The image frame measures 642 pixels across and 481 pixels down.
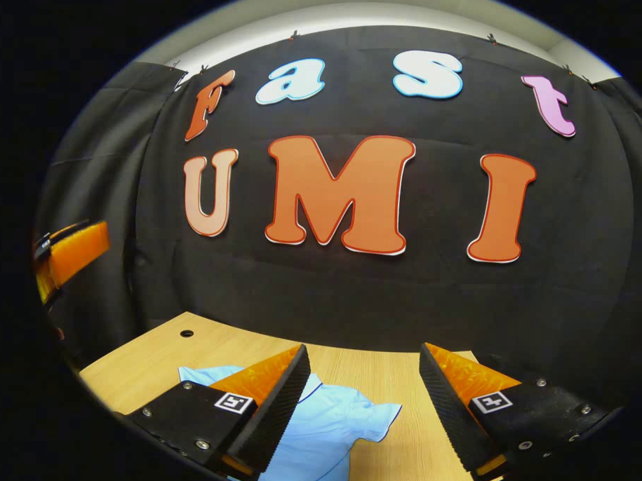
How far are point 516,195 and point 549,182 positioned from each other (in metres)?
0.136

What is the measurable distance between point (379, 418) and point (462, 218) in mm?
534

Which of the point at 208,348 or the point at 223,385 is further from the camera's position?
the point at 208,348

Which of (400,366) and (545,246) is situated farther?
(400,366)

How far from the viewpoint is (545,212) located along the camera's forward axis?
0.352 meters

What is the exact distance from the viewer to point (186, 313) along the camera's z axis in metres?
0.800

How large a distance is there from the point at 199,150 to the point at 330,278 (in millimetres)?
681

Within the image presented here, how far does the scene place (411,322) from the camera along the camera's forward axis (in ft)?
1.733

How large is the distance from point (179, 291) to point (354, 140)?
88.6cm

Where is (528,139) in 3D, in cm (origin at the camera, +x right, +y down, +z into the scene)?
(52.9, -33.0, 34.4)

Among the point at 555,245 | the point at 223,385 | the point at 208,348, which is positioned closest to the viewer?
the point at 223,385

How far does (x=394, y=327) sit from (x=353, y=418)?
309 mm

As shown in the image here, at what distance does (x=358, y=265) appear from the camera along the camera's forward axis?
53.1 centimetres

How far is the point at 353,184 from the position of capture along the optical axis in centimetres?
49.8

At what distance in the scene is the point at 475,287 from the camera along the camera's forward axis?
450 millimetres

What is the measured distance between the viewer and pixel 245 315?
2.248 ft

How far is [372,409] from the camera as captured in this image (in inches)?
13.16

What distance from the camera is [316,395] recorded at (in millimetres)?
402

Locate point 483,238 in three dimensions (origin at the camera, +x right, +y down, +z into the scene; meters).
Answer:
(0.372, -0.009, 0.424)

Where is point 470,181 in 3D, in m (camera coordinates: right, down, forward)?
(0.335, -0.163, 0.419)

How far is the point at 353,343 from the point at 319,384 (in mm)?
195

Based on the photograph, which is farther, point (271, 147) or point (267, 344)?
point (267, 344)

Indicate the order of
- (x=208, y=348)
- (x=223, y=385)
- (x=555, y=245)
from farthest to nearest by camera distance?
(x=208, y=348) → (x=555, y=245) → (x=223, y=385)
